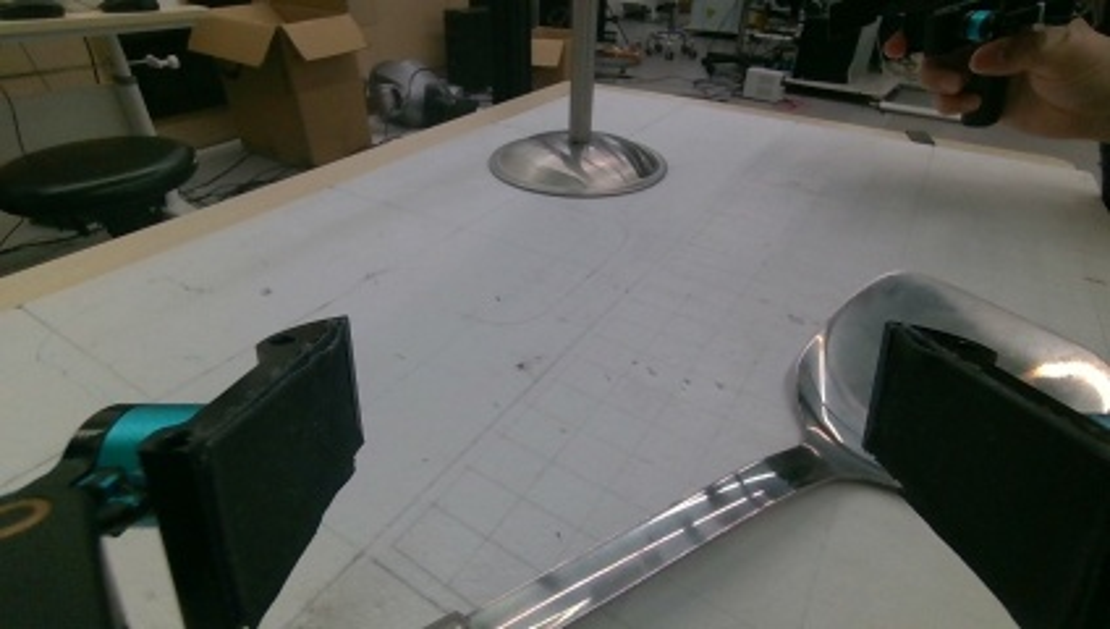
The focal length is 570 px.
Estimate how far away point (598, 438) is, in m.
0.23
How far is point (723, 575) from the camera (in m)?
0.18
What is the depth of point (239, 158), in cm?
223.2
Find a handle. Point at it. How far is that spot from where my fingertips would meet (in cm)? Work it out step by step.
Where the fingertips would meet: pixel (603, 352), depth: about 11.4 cm
Handle: pixel (595, 577), depth: about 17.6 cm
Forward = object depth - fingertip depth = 17.6 - 11.4 = 6.2 cm
Right of the fingertips: about 0.3 cm
Down from the fingertips: about 7.4 cm
Total distance = sqrt(forward^2 + right^2 + down^2) = sqrt(6.2^2 + 0.3^2 + 7.4^2) = 9.7 cm
